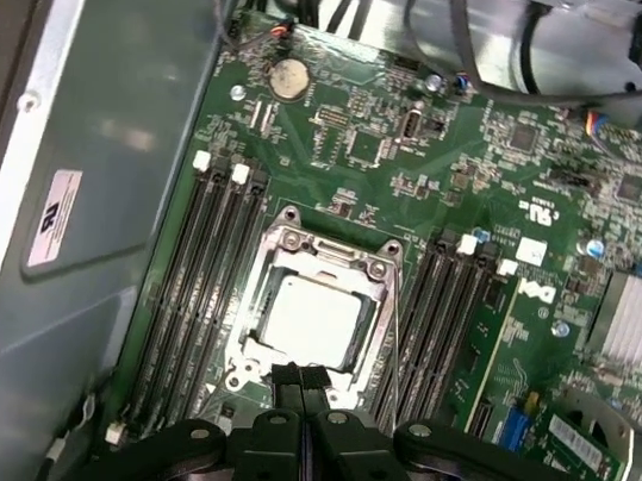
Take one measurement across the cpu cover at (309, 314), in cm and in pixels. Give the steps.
Physical size ≈ 7.6 cm
Opposite edges: (244, 293), (384, 339)
Apparent size = √((384 - 244)² + (339 - 293)²) = 147 px
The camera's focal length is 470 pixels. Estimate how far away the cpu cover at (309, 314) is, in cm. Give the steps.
Distance = focal length × physical size / apparent size = 470 × 7.6 / 147 = 24.3 cm
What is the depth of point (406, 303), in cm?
24.2
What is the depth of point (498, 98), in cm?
23.0
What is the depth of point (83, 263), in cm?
17.7
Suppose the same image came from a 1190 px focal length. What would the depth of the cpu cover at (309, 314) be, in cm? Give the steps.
Distance = focal length × physical size / apparent size = 1190 × 7.6 / 147 = 61.5 cm
